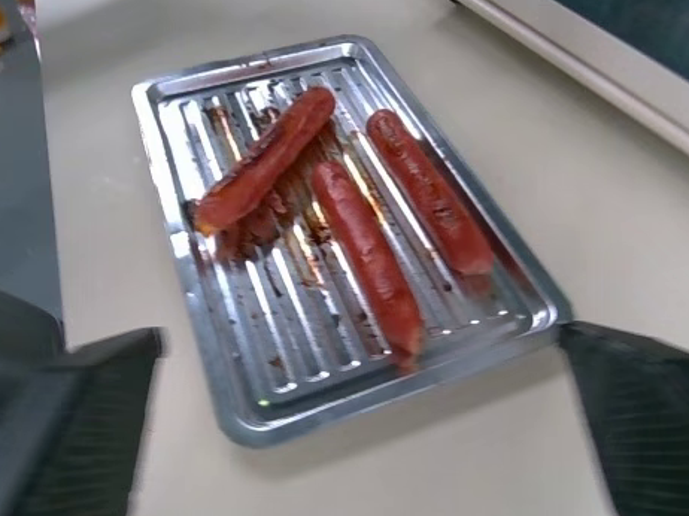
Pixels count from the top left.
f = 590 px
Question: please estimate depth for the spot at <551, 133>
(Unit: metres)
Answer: 0.305 m.

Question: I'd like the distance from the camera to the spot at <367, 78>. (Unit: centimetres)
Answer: 32.6 cm.

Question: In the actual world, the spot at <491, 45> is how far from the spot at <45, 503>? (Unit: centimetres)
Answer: 35.4 cm.

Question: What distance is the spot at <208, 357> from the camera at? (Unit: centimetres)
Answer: 20.7 cm.

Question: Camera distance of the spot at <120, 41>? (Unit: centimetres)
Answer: 36.7 cm.

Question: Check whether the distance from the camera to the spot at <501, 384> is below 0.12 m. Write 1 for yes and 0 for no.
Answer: 0

